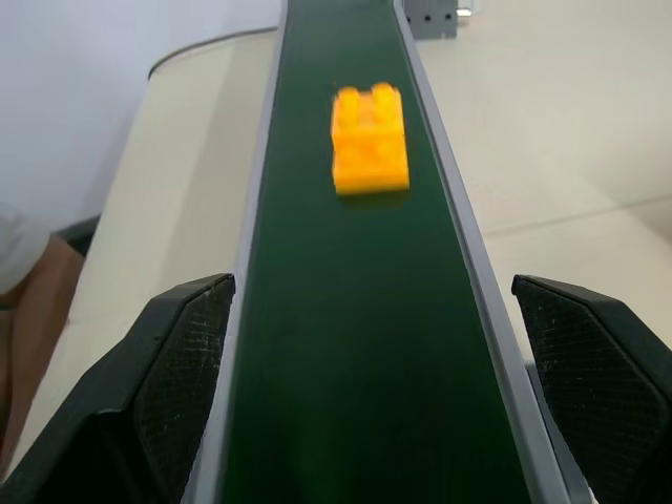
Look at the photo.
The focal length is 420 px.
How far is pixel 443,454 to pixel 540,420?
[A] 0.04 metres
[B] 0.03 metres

B

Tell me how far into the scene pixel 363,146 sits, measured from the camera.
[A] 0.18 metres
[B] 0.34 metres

A

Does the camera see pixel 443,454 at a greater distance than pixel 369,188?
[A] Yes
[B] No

B

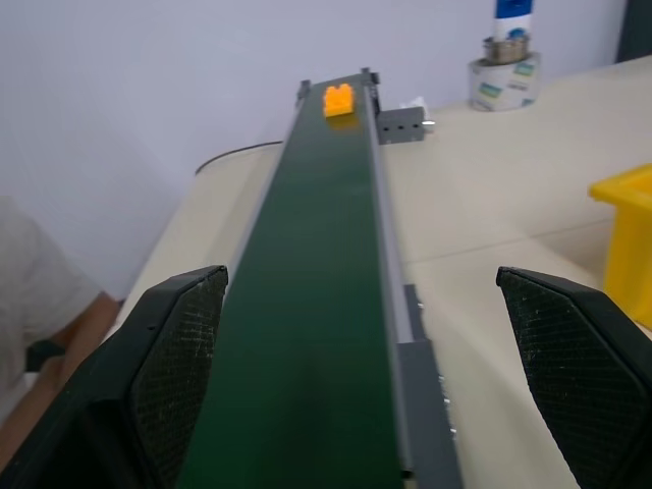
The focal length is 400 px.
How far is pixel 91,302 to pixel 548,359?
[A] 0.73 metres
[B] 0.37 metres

A

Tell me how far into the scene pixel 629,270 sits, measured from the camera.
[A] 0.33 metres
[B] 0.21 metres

B

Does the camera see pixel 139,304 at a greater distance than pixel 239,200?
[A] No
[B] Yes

A

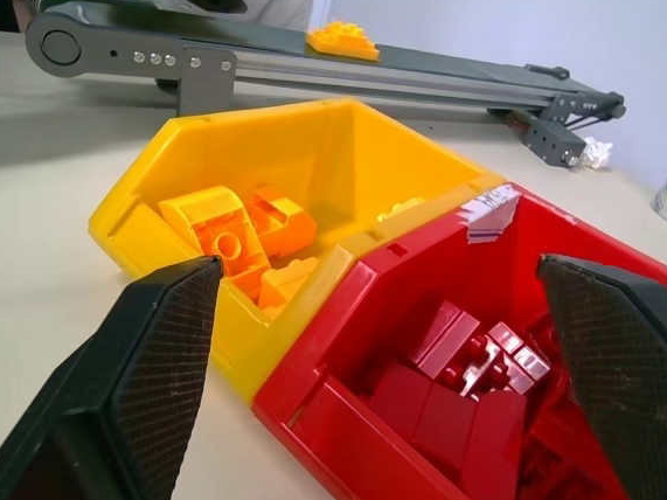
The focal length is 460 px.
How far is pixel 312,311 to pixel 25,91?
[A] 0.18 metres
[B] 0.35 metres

B

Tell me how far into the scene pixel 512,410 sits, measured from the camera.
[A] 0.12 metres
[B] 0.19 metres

B

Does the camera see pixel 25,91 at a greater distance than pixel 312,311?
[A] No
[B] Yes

B

